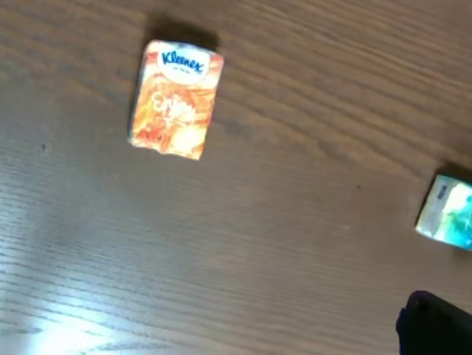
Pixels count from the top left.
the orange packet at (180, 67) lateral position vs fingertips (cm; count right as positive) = 0.7
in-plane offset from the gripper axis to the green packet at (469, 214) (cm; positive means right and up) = 24.9, -13.9
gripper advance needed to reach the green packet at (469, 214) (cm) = 25.2
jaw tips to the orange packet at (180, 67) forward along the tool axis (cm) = 23.4
